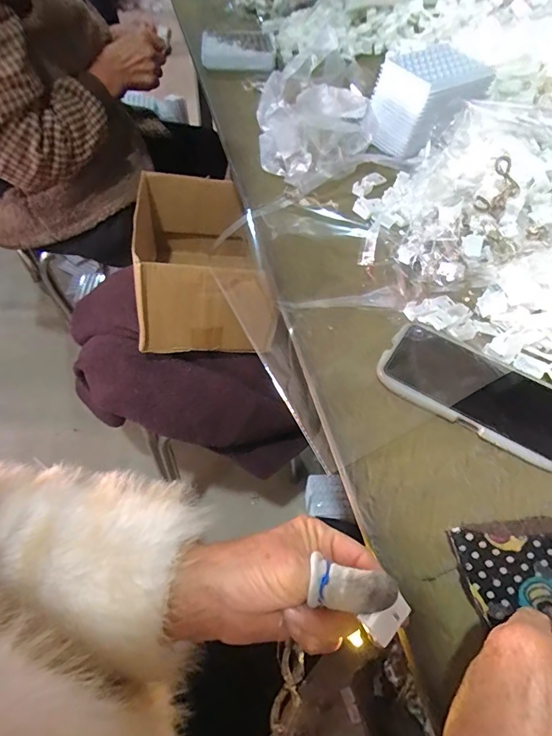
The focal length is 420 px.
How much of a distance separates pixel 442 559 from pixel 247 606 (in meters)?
0.147

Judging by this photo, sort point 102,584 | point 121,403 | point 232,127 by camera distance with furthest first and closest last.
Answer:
point 232,127, point 121,403, point 102,584

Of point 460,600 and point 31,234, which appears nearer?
point 460,600

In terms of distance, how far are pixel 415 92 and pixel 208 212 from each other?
0.372 m

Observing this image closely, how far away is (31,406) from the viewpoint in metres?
1.108

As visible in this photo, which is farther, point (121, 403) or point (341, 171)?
point (121, 403)

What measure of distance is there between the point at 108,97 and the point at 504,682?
0.843 meters

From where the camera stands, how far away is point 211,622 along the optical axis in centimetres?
25.9

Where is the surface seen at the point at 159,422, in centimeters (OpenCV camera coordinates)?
(-17.0, 8.0, 61.0)

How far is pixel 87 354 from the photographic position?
0.654m

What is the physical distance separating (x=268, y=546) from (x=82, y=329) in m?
0.558

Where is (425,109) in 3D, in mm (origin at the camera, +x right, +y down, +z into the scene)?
(192, -333, 539)

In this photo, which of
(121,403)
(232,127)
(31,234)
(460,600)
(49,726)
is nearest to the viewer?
(49,726)

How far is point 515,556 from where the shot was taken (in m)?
0.300

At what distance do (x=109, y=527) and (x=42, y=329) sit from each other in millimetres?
1211

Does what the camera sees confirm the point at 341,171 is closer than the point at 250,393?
Yes

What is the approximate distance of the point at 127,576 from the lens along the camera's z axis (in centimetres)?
25.1

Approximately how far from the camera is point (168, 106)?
143.9 cm

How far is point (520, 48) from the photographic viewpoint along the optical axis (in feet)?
2.252

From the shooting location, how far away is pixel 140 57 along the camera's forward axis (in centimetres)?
72.8

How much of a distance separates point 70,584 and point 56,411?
990 mm

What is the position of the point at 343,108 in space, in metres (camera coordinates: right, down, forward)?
(0.086, -0.331, 0.534)

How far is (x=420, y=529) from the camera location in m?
0.316
